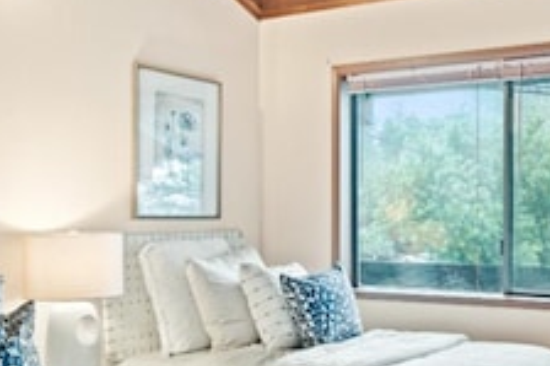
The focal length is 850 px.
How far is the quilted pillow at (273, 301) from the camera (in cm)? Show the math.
Edge pixels: (273, 267), (273, 350)
Physical size ≈ 36.2 cm
Size in the image = 350 - 267 = 83 px
Distance = focal length · physical size / size in the image = 850 · 36.2 / 83 = 370.7 cm
